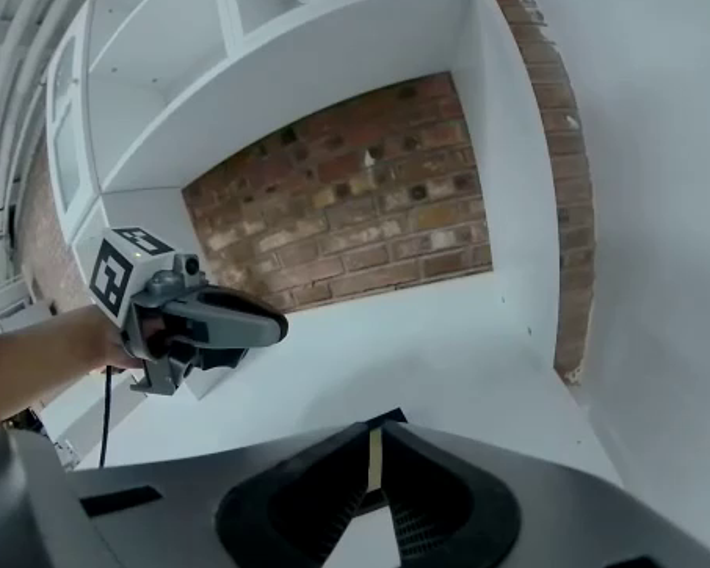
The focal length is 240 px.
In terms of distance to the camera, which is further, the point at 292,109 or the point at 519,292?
the point at 292,109

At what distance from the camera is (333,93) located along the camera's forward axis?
0.398 m

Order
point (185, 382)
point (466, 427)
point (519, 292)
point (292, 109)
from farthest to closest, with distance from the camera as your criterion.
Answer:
point (185, 382), point (292, 109), point (519, 292), point (466, 427)

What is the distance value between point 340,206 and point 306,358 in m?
0.377

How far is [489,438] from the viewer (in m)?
0.212

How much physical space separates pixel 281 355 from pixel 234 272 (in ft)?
1.102

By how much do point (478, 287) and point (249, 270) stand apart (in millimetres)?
637

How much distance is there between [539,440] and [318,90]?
62.1 cm

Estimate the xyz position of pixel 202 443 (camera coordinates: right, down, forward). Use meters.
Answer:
(-0.282, 0.280, 0.334)

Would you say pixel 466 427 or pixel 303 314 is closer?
pixel 466 427

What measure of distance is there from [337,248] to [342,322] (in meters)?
0.194

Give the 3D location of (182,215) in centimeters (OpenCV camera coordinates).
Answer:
(-46.2, -18.9, 55.7)

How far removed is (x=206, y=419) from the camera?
0.397 meters

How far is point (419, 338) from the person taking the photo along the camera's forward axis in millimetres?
456

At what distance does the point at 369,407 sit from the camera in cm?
32.4

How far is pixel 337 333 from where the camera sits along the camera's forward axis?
1.869 ft

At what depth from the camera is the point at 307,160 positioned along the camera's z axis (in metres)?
0.565

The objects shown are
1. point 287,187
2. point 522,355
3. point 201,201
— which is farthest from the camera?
point 201,201

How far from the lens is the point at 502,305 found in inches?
17.33

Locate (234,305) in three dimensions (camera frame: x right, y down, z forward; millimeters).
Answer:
(-128, 21, 236)

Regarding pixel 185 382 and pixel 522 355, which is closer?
pixel 522 355

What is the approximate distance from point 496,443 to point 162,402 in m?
0.762

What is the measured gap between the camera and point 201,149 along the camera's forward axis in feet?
1.411
